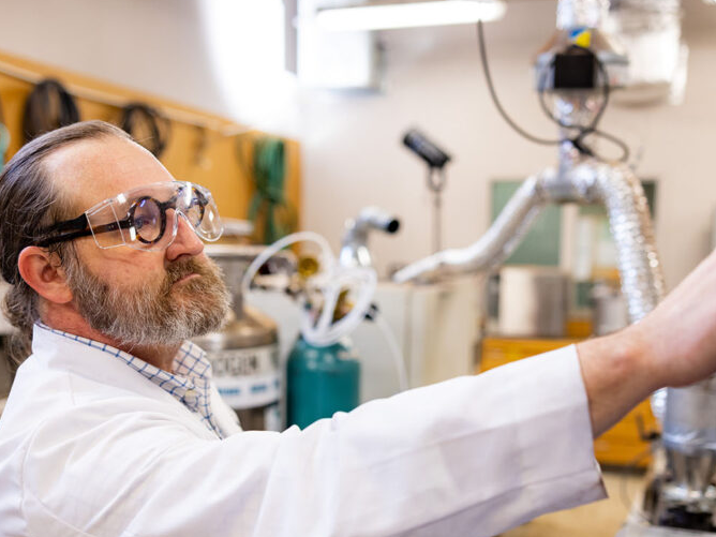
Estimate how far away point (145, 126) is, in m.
3.992
